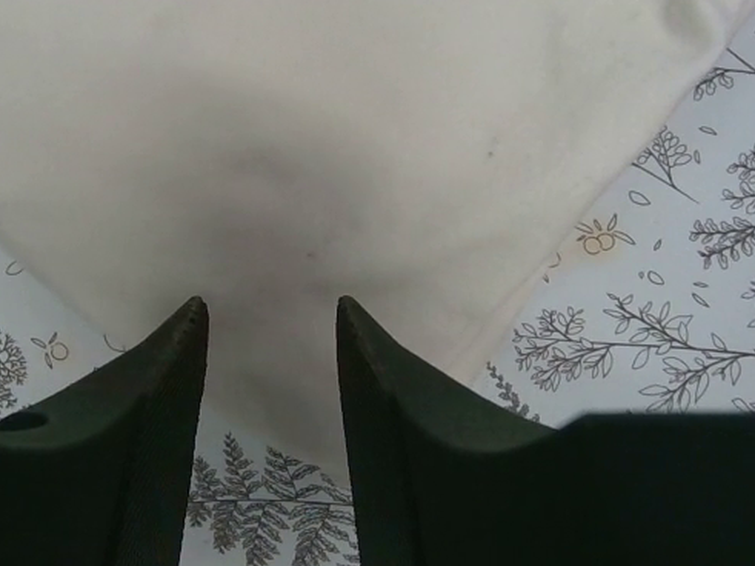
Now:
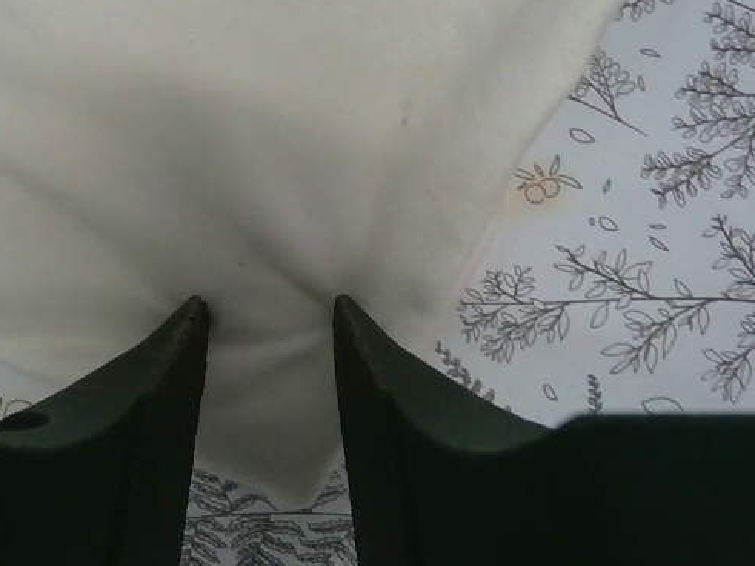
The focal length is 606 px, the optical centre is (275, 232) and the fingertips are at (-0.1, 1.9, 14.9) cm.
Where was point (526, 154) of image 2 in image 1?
[588, 210]
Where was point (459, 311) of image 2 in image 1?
[514, 342]
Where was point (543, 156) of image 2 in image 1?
[603, 213]
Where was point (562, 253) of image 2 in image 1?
[611, 300]
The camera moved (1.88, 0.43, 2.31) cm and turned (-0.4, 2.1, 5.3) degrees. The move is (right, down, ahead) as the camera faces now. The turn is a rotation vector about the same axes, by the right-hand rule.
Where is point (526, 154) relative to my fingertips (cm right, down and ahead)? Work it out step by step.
Same point in image 1: (588, 210)
Lens distortion: small
With the camera's turn undone = (588, 210) rotated by (0.4, -2.1, -5.3) degrees = (557, 179)
Shift in x = 557 - 526 = 31 px
Pixels from centre = 557 - 275 = 282 px
Depth = (focal length · move right - pixels from centre · move ahead) / shift = (606 · 1.88 - 282 · 2.31) / 31 = (1139.28 - 651.42) / 31 = 487.86 / 31 = 15.7 cm
Right of the camera = (x - centre x) · depth / focal length = (526 - 275) · 15.7 / 606 = 6.5 cm
Down from the camera = (y - centre y) · depth / focal length = (154 - 232) · 15.7 / 606 = -2.0 cm
Offset = (right, down, depth) - fingertips = (6.5, -2.0, 15.7) - (-0.1, 1.9, 14.9) = (6.6, -3.9, 0.8) cm
Would closing now pinch that exact spot? no
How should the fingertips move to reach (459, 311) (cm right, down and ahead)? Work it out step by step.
Same point in image 1: (514, 342)
Lens distortion: small
With the camera's turn undone = (514, 342) rotated by (0.4, -2.1, -5.3) degrees = (497, 315)
Shift in x = 497 - 459 = 38 px
Pixels from centre = 497 - 275 = 222 px
Depth = (focal length · move right - pixels from centre · move ahead) / shift = (606 · 1.88 - 222 · 2.31) / 38 = (1139.28 - 512.82) / 38 = 626.46 / 38 = 16.5 cm
Right of the camera = (x - centre x) · depth / focal length = (459 - 275) · 16.5 / 606 = 5.0 cm
Down from the camera = (y - centre y) · depth / focal length = (311 - 232) · 16.5 / 606 = 2.2 cm
Offset = (right, down, depth) - fingertips = (5.0, 2.2, 16.5) - (-0.1, 1.9, 14.9) = (5.1, 0.3, 1.6) cm
Would closing now pinch that exact spot? no
